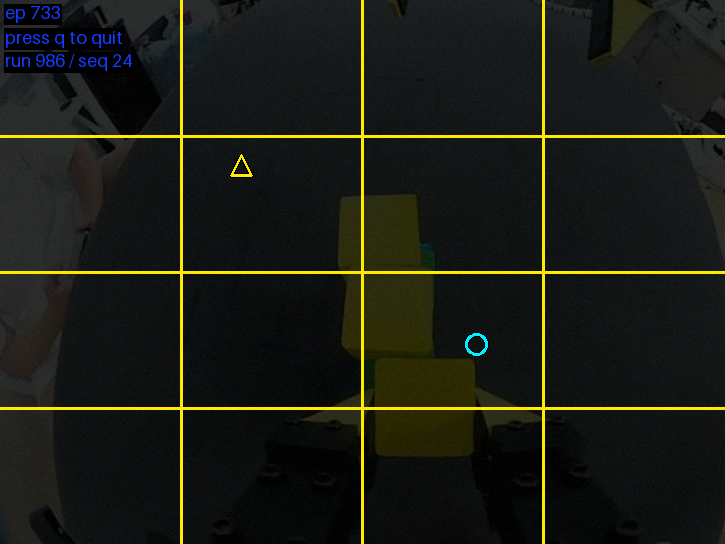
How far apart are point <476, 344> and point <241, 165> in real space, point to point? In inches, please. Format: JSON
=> {"value_in": 9.2}
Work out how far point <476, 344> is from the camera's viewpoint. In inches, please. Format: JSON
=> {"value_in": 7.3}
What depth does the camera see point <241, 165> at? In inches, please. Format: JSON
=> {"value_in": 10.1}
